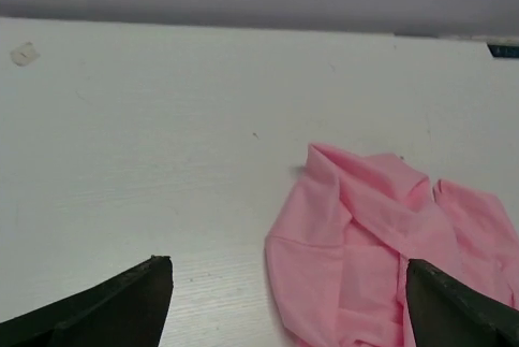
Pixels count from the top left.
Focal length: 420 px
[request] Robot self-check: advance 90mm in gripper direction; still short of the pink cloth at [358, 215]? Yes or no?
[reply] Yes.
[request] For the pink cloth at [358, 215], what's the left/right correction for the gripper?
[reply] 68mm right or so.
